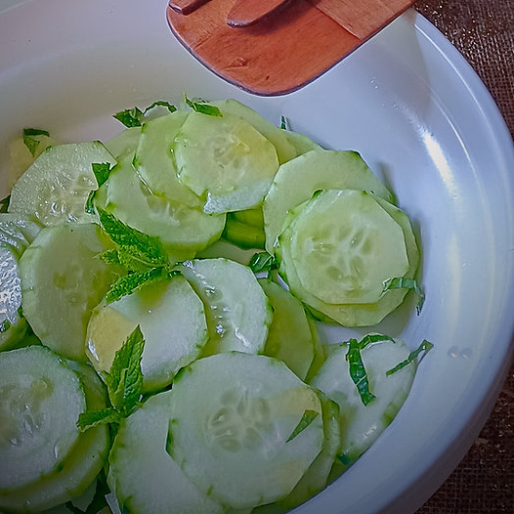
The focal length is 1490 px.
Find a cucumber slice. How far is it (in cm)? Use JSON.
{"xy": [243, 427], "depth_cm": 44.7}
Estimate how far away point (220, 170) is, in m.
0.511
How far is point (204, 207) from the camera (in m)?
0.510
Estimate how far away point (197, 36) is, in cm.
49.5
